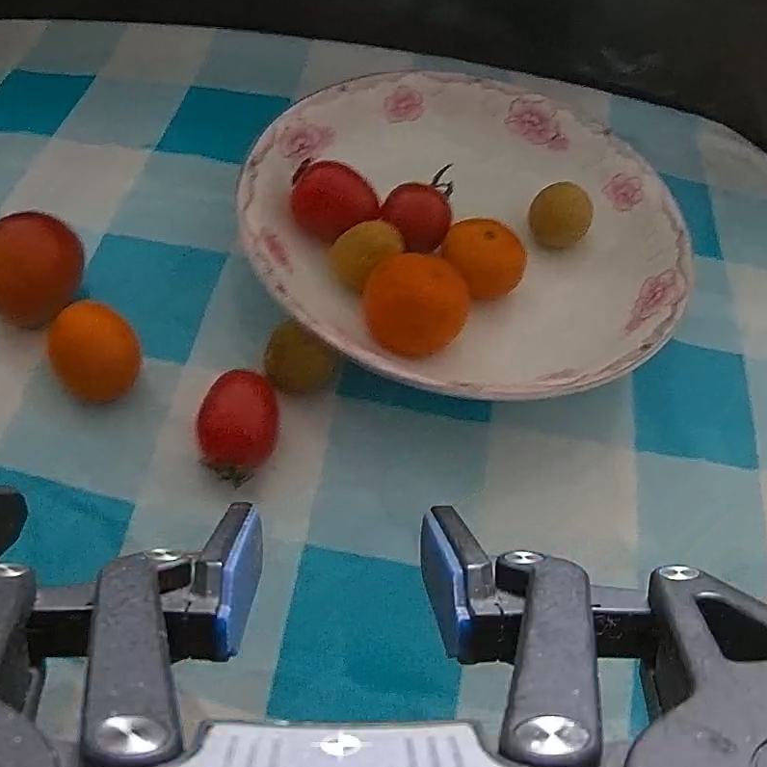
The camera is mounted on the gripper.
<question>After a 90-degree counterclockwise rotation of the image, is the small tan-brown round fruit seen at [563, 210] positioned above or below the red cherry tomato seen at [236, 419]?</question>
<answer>Above</answer>
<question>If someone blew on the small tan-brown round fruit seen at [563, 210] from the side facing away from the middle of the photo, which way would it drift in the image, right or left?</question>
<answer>Left</answer>
